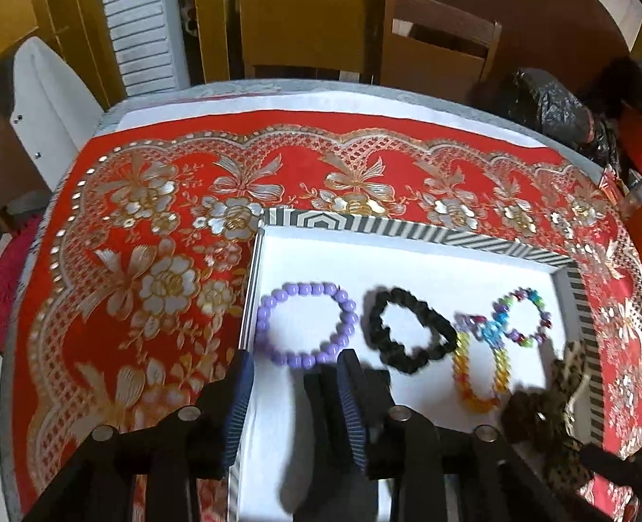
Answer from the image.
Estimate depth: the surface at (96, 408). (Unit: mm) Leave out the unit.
148
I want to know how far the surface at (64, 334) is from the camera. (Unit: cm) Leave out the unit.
16.8
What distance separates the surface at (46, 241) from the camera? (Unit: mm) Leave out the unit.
206
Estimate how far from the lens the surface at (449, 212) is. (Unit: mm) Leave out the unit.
285
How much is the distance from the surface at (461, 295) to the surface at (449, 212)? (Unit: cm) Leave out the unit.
9.6
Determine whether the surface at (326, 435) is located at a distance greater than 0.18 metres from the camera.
Nope.
